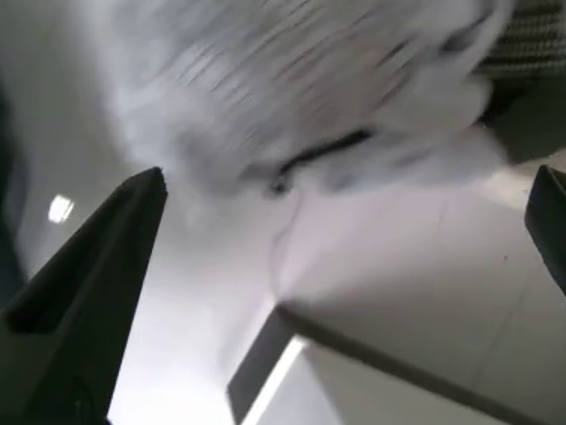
| range to point 214,409 | 74.1 cm |
| point 407,201 camera range | 74.1 cm |
| point 530,288 → point 417,202 length | 30.4 cm |
| point 100,106 distance from lens | 60.2 cm |
| spatial distance point 95,110 to point 407,201 | 45.4 cm |
| 3D dist point 193,281 to point 100,106 | 26.0 cm |
| camera depth of point 530,288 | 85.7 cm |
| camera range to point 193,281 | 68.7 cm |
